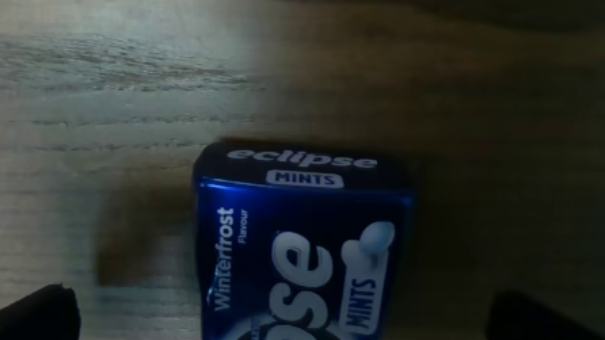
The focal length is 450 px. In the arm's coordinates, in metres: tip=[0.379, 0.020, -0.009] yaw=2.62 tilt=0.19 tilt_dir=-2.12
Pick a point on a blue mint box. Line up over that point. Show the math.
Blue mint box: pixel (304, 258)
Spot straight below the gripper: (289, 289)
Gap right in the image ≈ 0.003 m
Gap up in the image ≈ 0.019 m
Image right, in the arm's axes = (cos(yaw), sin(yaw)) = (cos(2.62), sin(2.62)) = (-0.867, 0.498)
Image up, in the arm's axes = (-sin(yaw), cos(yaw)) = (-0.498, -0.867)
Move = gap right · image right + gap up · image up = 0.003 · (-0.867, 0.498) + 0.019 · (-0.498, -0.867) = (-0.012, -0.015) m
Goal = tip + move = (0.379, 0.020) + (-0.012, -0.015) = (0.367, 0.005) m
Distance to move = √((-0.012)² + (-0.015)²) = 0.019 m
Lined up to begin with (within 0.02 m)? 0.019 < 0.02, so yes
